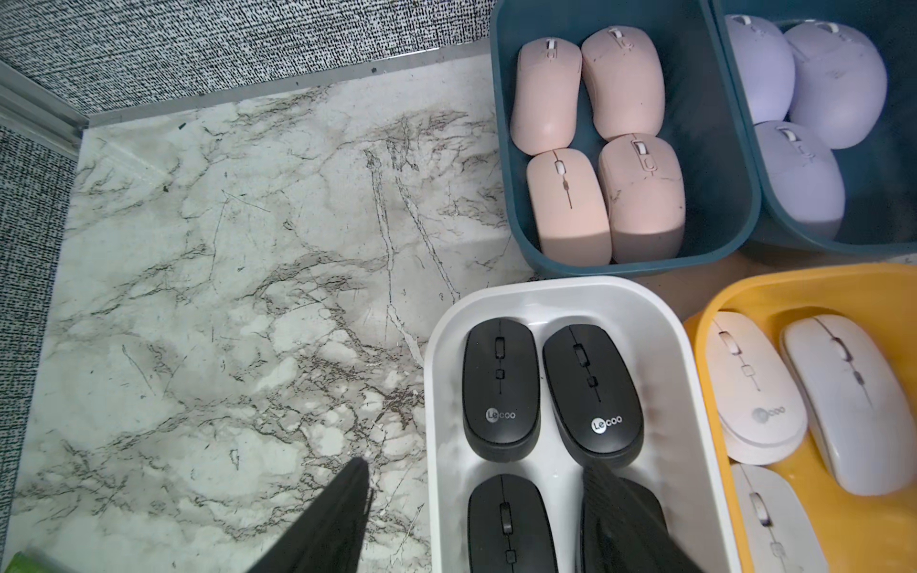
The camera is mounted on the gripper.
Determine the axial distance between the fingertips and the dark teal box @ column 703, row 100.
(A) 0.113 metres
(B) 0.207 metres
B
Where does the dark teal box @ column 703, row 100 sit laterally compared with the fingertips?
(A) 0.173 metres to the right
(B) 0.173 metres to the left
A
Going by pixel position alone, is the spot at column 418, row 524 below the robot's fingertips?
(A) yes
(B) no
A
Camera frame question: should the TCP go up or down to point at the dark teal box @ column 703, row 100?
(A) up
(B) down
A
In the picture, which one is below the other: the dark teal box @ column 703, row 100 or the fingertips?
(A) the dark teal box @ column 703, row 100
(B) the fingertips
B
